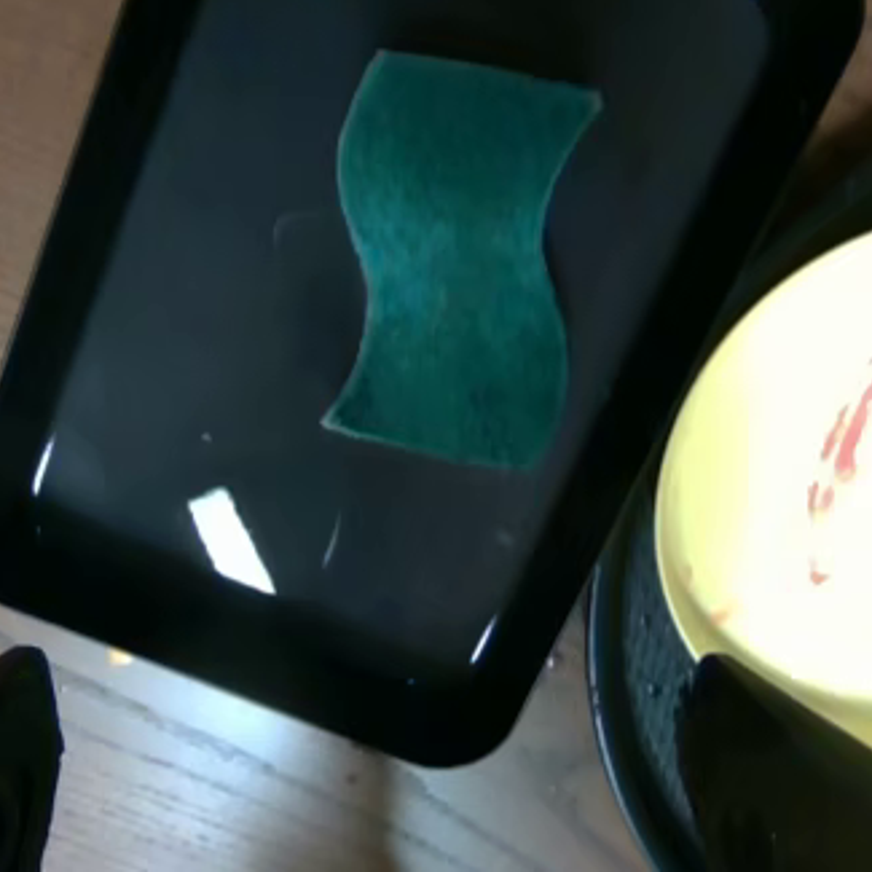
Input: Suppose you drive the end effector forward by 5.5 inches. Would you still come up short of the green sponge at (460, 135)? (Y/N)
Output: Y
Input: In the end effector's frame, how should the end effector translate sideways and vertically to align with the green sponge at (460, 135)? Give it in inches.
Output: In the gripper frame, pointing the fingers straight at the green sponge at (460, 135) calls for a shift of 1.0 inches right and 1.1 inches up.
